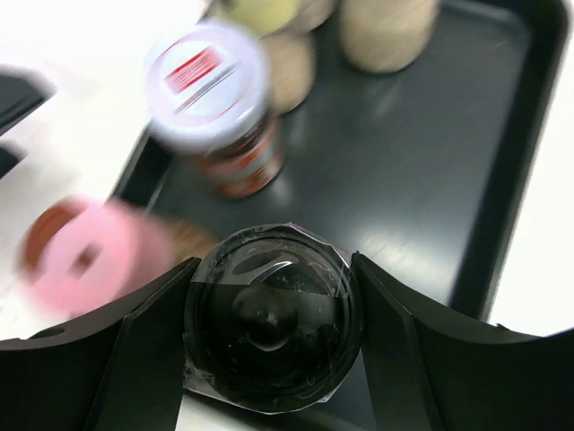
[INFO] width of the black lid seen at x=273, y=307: 5.9 cm.
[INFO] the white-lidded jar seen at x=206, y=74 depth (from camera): 15.9 cm.
